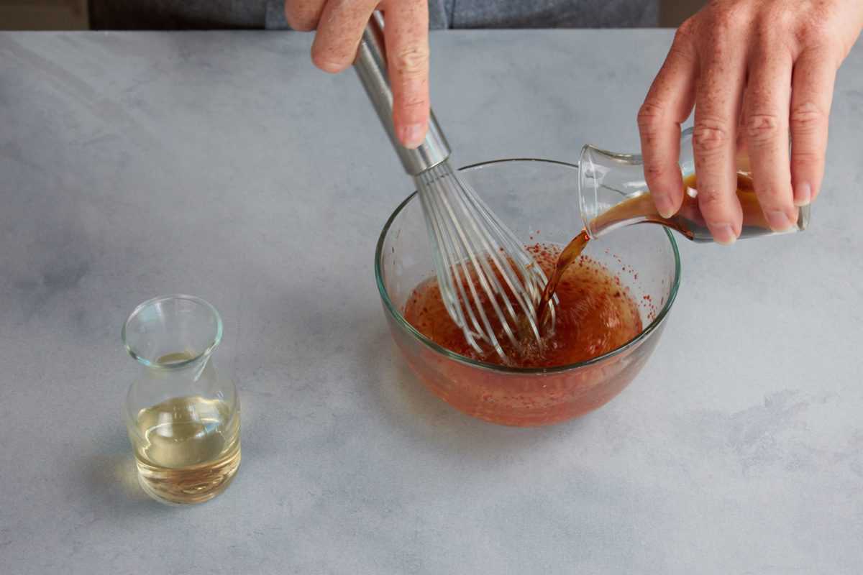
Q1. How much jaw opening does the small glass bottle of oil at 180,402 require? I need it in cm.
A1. The small glass bottle of oil at 180,402: about 5 cm.

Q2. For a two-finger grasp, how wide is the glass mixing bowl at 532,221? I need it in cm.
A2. Somewhere near 15 cm.

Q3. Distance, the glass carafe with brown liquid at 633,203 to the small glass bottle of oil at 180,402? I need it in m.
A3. 0.24 m

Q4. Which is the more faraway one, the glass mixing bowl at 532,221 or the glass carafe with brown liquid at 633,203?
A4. The more distant is the glass mixing bowl.

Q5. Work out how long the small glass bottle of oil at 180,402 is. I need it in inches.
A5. Estimated 4 in.

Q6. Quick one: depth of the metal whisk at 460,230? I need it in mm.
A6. It's roughly 737 mm from the lens.

